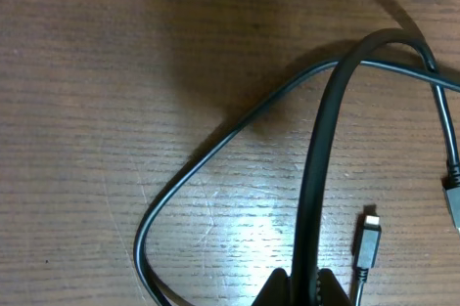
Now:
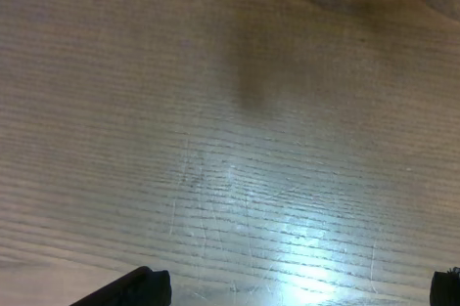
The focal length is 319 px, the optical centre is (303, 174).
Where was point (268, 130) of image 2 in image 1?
[142, 171]
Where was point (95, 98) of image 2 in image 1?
out of view
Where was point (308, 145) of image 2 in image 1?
[206, 183]
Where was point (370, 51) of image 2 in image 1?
[270, 40]
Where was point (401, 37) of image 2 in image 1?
[314, 16]
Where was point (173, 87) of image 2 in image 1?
out of view
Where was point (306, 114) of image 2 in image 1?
[194, 142]
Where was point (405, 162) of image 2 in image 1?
[344, 188]
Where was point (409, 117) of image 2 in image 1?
[341, 128]
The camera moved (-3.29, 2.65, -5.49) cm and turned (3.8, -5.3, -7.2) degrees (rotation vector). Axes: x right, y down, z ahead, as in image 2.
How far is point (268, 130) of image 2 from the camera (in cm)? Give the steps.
Match in image 1: (142, 171)
Lens distortion: small
With the camera's turn undone = (142, 171) rotated by (-3.8, 5.3, 7.2) degrees = (178, 174)
Disparity in x = 178 − 268 = -90 px
Pixels from centre = 178 − 303 = -125 px
Depth = (focal length × move right − pixels from centre × move ahead) ÷ disparity = (319 × (-3.29) − (-125) × (-5.49)) ÷ (-90) = (-1049.51 − 686.25) ÷ (-90) = -1735.76 ÷ (-90) = 19.3 cm
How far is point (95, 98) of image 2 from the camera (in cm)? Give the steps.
Match in image 1: out of view, so can't triangulate
Depth ≈ 18.2 cm
